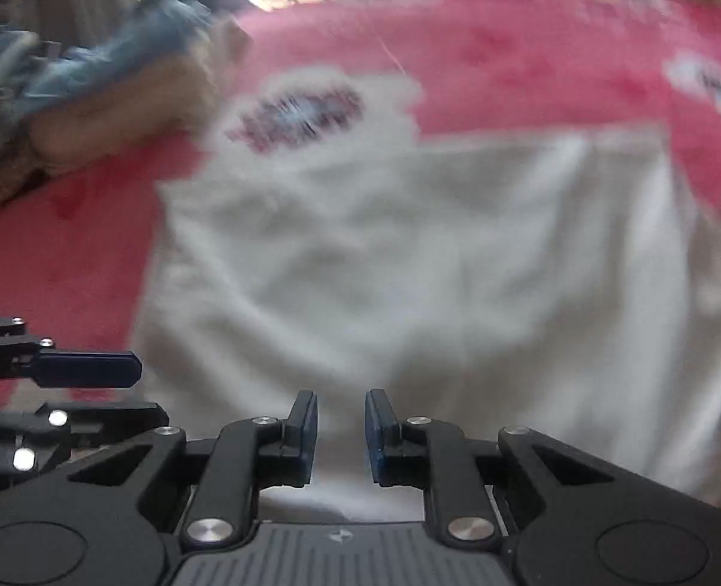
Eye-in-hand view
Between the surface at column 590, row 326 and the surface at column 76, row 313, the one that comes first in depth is the surface at column 590, row 326.
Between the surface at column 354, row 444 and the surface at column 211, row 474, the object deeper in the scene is the surface at column 354, row 444.
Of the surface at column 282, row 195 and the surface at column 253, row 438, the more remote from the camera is the surface at column 282, row 195.
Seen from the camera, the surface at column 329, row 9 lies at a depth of 63 cm.
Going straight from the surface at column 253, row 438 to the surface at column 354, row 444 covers 11 cm.
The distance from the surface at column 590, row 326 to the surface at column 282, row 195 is 22 cm.
